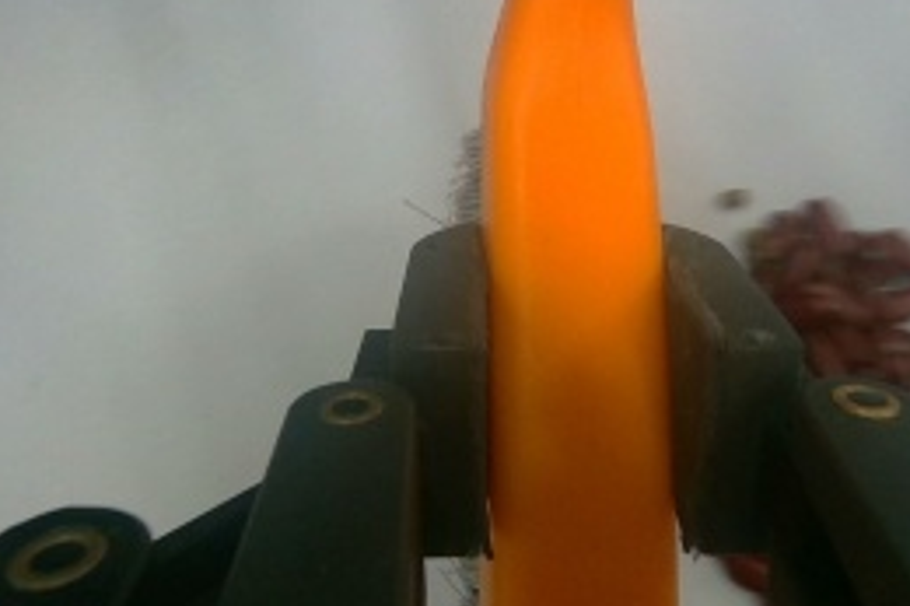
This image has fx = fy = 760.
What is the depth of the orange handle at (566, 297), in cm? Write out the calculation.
Real size: about 2.0 cm
Opposite edges: (491, 297), (659, 297)
Size in the image = 659 - 491 = 168 px
Depth = focal length * real size / size in the image = 760 * 2.0 / 168 = 9.0 cm
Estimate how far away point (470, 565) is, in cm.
16.8
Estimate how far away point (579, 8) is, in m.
0.080
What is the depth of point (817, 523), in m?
0.070
